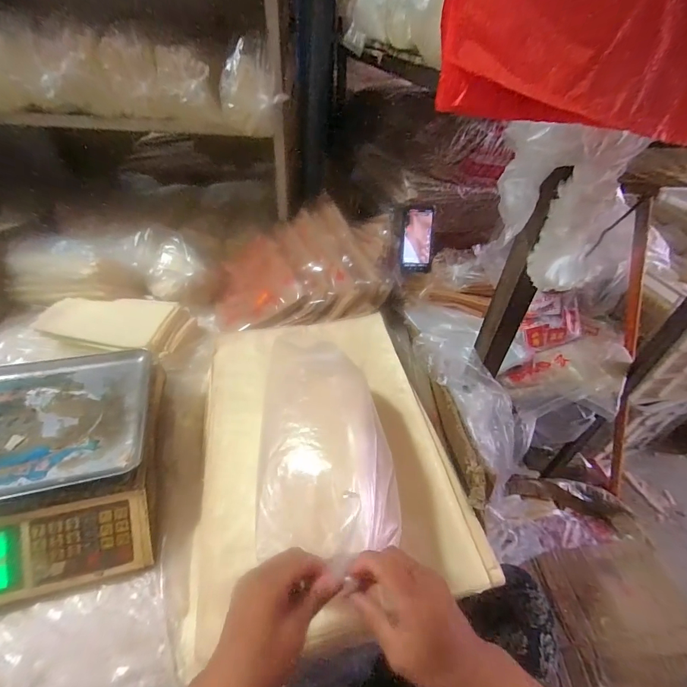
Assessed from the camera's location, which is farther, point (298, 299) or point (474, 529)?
point (298, 299)

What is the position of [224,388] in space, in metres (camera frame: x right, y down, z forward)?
(-0.200, 0.076, 0.607)

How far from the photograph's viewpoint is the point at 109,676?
15.66 inches

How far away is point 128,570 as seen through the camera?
17.79 inches

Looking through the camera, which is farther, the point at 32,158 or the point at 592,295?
the point at 32,158

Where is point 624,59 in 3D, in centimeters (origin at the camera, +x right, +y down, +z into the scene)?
(15.8, -16.0, 20.3)

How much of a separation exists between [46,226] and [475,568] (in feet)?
3.717

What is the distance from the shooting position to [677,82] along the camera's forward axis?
20.8 centimetres

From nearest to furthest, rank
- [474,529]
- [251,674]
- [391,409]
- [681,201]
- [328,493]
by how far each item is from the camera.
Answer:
[251,674]
[328,493]
[474,529]
[391,409]
[681,201]

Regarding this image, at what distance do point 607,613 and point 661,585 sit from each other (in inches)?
6.10

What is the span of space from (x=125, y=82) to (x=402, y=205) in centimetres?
60.9

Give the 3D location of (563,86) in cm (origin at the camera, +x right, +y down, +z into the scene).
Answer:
(12.8, -14.9, 20.9)

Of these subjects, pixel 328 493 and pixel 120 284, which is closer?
pixel 328 493

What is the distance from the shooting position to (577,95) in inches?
8.28

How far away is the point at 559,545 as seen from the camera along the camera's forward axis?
0.874m

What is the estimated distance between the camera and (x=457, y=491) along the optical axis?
1.619 ft

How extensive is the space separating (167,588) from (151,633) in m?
0.047

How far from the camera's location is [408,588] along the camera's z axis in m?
0.286

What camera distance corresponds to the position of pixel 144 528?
0.465 metres

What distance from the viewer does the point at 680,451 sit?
1.228 metres

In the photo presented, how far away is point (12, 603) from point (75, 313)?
500mm

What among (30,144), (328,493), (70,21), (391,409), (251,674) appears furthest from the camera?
(30,144)

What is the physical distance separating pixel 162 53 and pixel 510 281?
767 millimetres
